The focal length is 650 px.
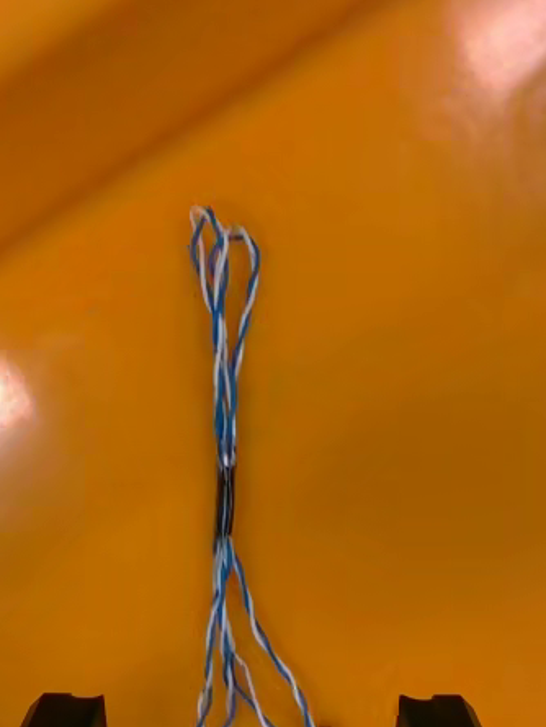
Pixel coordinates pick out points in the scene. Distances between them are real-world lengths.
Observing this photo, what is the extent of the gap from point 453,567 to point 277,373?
6.9 centimetres

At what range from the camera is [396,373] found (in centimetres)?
15.9

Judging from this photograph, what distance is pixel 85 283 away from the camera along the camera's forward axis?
5.95 inches

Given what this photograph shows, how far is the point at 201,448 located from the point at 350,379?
4.0 cm

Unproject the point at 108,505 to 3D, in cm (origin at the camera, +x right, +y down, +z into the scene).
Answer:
(-4.1, 3.6, 15.9)

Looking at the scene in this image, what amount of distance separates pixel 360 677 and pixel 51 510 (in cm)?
9.3

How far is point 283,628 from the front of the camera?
0.167 meters

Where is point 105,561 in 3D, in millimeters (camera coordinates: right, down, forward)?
(-43, 51, 161)

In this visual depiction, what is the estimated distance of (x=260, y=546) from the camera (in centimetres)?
16.3

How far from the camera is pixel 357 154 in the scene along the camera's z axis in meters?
0.151

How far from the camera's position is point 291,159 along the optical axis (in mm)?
150

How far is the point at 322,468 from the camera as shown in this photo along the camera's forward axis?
161mm

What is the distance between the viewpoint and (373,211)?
153mm

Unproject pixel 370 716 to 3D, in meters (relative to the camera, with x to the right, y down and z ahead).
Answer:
(0.027, 0.097, 0.172)

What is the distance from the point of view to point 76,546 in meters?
0.160

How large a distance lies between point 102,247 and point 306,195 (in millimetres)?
49

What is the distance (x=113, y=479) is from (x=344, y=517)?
59 millimetres
